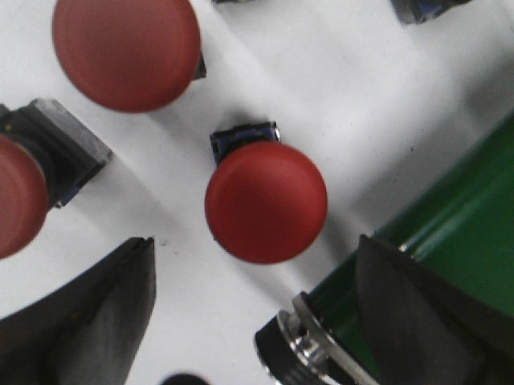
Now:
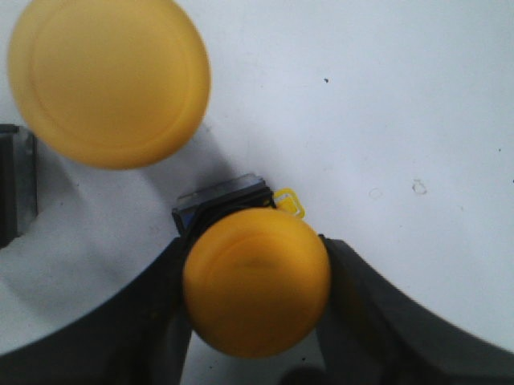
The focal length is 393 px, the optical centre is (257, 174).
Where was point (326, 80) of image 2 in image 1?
out of view
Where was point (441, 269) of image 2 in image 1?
out of view
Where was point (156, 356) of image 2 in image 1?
on the gripper
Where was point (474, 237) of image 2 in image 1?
out of view
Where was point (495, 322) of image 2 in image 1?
out of view
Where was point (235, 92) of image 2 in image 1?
out of view
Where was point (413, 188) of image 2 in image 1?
out of view
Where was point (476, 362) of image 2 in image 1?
on the gripper
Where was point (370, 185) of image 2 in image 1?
out of view
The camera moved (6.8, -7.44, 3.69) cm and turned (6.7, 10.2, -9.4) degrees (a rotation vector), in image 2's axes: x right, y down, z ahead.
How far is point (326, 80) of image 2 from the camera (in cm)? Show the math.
Match in image 1: out of view, so can't triangulate
Estimated depth ~ 17.2 cm
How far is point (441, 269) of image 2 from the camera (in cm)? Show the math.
Match in image 1: out of view, so can't triangulate
Estimated depth ~ 20.4 cm
